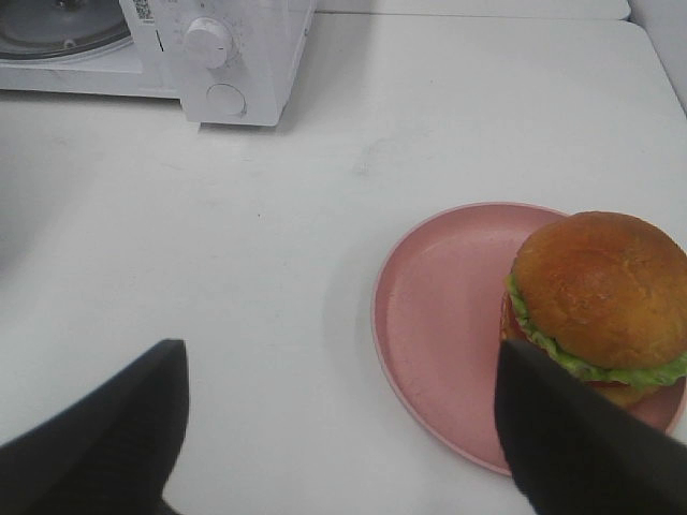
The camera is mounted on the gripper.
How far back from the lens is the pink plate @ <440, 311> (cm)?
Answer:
About 38.7 centimeters.
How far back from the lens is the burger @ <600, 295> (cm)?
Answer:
About 28.3 centimeters.
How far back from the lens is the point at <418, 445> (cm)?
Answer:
About 33.4 centimeters.
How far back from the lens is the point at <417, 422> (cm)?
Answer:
About 34.3 centimeters.
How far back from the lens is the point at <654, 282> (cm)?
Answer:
About 27.7 centimeters.
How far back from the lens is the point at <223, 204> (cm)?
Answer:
About 47.8 centimeters.
